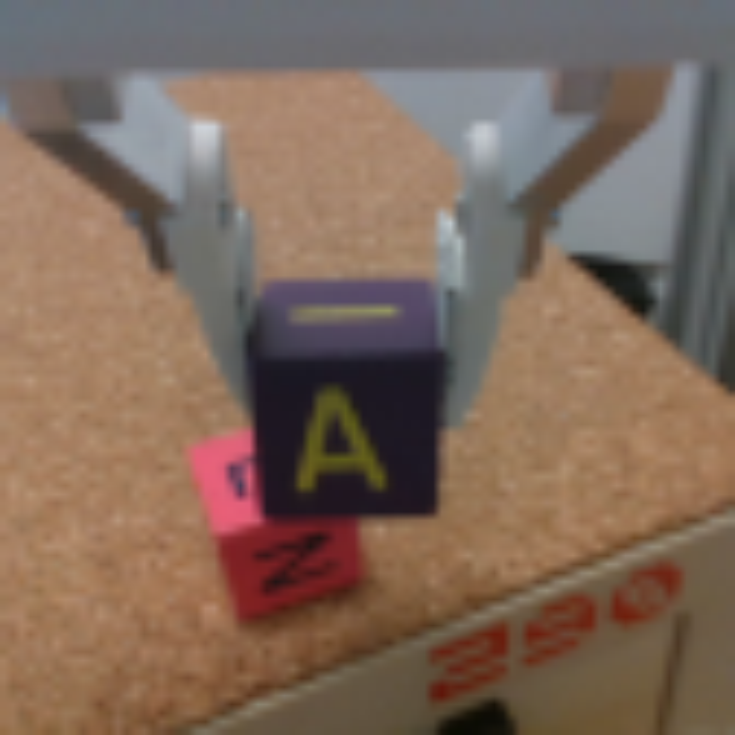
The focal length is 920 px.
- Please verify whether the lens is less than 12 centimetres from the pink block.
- no
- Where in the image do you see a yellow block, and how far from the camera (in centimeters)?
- The camera can't see the yellow block from here.
